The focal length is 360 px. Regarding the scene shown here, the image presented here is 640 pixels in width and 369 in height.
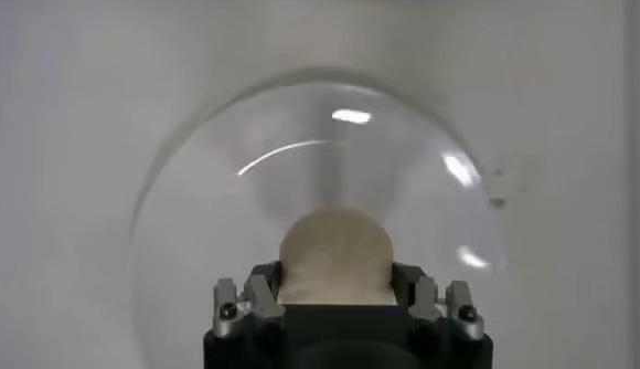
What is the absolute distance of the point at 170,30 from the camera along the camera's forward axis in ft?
1.027

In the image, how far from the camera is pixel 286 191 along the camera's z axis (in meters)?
0.321

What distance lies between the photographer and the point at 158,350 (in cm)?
30.3

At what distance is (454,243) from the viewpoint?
34.6cm

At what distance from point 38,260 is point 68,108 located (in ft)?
0.420

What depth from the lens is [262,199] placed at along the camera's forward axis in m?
0.318

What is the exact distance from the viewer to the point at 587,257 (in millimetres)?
372

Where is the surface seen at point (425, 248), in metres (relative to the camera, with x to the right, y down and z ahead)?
(0.100, 0.060, 0.342)

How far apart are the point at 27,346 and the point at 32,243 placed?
84mm

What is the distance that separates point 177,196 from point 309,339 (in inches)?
7.99

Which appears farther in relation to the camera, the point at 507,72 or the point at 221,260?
the point at 507,72

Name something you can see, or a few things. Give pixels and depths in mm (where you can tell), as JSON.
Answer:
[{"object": "plate", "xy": [205, 201], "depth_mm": 307}, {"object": "bun", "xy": [337, 255]}]

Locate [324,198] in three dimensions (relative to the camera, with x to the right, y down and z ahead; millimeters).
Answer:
(5, 12, 326)

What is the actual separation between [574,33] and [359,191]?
283mm

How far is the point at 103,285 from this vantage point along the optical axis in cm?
30.1

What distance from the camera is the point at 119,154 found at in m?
0.306

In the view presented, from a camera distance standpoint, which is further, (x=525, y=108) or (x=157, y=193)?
(x=525, y=108)
